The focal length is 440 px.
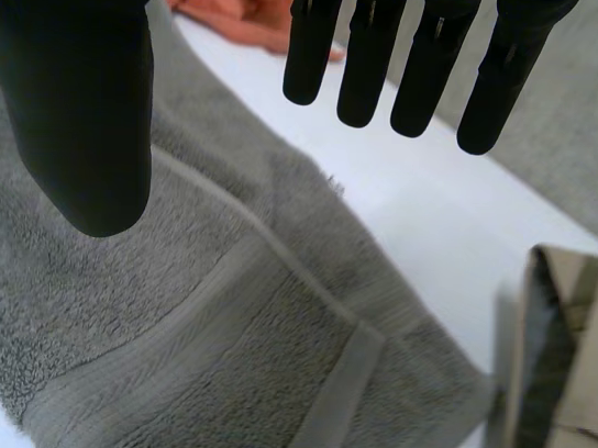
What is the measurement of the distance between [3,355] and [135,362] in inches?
2.13

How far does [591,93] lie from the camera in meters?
0.476

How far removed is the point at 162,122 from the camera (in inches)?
12.53

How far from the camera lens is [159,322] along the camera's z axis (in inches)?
8.48

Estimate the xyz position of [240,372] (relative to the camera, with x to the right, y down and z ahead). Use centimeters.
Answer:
(-2.9, 7.3, 21.6)

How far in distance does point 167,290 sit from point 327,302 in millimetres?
94

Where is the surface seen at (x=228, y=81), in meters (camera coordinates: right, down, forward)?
(-0.069, -0.139, 0.419)

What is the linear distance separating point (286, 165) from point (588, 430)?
25.8 centimetres

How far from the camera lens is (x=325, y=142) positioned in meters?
0.416

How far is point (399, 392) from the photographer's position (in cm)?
24.5

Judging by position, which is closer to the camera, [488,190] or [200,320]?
[200,320]

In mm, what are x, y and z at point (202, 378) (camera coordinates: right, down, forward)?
(-45, 73, 208)

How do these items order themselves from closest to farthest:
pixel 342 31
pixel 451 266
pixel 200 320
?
pixel 200 320 < pixel 451 266 < pixel 342 31

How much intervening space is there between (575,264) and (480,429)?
0.115 metres

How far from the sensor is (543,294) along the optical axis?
0.907 feet

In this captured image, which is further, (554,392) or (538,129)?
(538,129)

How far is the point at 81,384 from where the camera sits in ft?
0.621

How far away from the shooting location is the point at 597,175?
0.501 metres

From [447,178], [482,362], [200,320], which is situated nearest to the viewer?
[200,320]

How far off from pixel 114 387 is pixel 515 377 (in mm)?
207

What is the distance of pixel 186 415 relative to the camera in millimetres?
196

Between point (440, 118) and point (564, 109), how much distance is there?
0.150 m

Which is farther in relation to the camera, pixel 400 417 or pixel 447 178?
pixel 447 178
